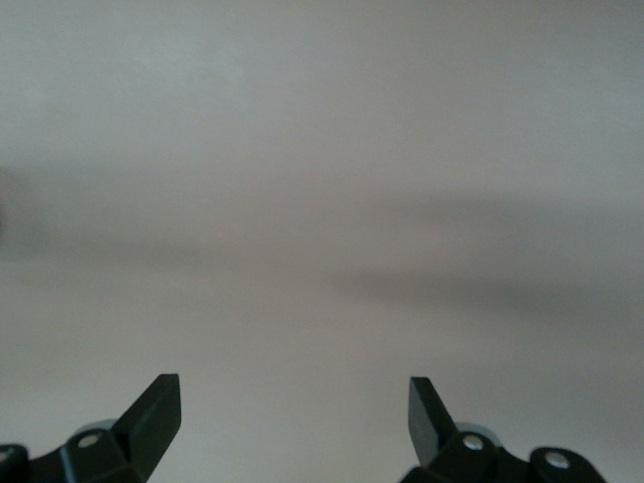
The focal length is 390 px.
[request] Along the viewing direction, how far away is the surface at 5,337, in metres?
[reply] around 0.523m
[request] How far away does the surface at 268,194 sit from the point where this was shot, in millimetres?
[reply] around 436mm
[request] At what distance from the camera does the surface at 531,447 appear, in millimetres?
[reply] around 499mm
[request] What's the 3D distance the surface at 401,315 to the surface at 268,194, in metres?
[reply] around 0.210m
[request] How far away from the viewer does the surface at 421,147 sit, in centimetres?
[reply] around 40.7cm
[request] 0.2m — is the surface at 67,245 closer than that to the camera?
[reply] nope
